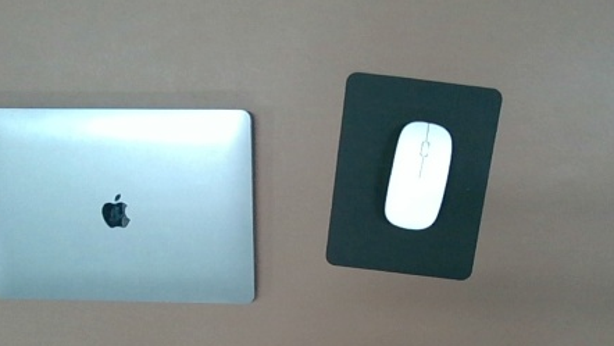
If the mouse and the laptop were each packed in a box cut exactly to size, which box would the laptop go into, the bigger box or the smaller box?
=> the bigger box
Of the mouse and the laptop, how many sit further left in the photo than the laptop: one or none?
=> none
If a short strip of tape had to go all the way around its width, which is it more likely to reach around, the laptop or the mouse?
=> the mouse
If the mouse and the laptop are sorted by x with reverse=True, which ends up last, the mouse or the laptop?
=> the laptop
